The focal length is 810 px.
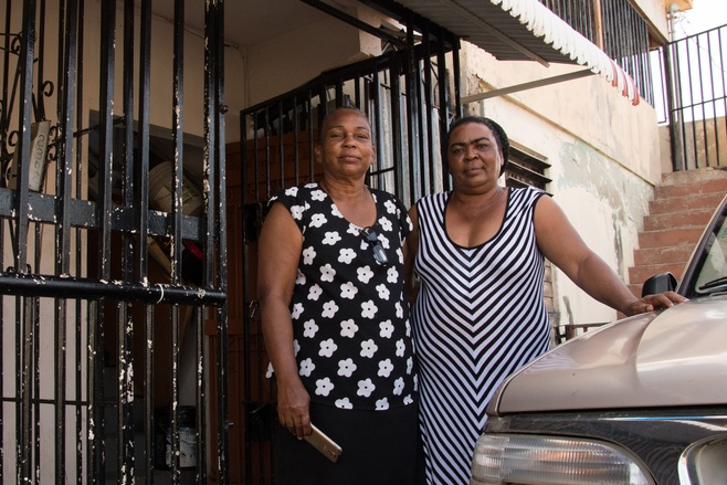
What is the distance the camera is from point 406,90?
14.4 ft

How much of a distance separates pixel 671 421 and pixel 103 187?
1.97m

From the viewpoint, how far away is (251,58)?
5.63 metres

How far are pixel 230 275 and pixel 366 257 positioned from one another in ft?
9.44

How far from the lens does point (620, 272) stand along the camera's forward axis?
9.32 m

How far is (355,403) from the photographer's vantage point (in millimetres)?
2392

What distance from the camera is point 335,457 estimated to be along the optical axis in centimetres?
233

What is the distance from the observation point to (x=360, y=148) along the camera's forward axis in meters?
2.62

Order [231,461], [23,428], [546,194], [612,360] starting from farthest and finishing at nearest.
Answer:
[231,461] > [546,194] > [23,428] > [612,360]

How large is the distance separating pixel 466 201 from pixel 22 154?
56.7 inches

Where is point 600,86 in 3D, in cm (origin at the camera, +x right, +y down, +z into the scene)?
(273, -180, 966)

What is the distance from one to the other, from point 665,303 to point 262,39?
4.02 m

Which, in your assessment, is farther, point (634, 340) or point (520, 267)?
point (520, 267)

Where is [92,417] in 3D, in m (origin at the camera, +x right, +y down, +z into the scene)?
(-0.86, 0.55, 2.52)

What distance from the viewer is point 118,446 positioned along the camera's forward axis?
261cm

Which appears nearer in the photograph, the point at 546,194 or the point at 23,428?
the point at 23,428

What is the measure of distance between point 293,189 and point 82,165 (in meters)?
2.23

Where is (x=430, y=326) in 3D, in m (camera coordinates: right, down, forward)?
(0.21, 0.27, 2.63)

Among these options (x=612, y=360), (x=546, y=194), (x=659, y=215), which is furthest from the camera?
(x=659, y=215)

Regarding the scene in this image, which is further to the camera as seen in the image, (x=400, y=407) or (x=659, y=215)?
(x=659, y=215)

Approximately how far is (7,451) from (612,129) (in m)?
7.85

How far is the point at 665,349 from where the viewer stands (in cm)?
146

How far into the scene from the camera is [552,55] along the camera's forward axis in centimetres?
461
